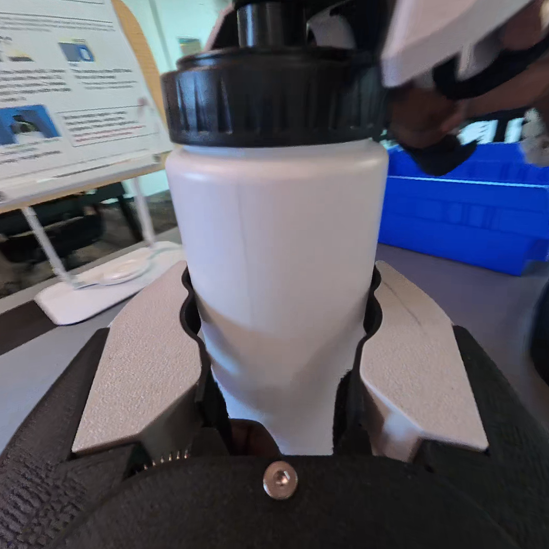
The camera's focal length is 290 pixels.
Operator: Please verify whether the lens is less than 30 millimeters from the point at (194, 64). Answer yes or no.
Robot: no
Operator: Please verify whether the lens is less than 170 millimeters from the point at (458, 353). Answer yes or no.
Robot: yes
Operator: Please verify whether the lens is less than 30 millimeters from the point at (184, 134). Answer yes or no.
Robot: no
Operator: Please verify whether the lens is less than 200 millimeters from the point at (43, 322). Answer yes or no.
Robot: no
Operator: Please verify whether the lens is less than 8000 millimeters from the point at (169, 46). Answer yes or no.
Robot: yes
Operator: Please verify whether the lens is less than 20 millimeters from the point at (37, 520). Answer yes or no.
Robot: no
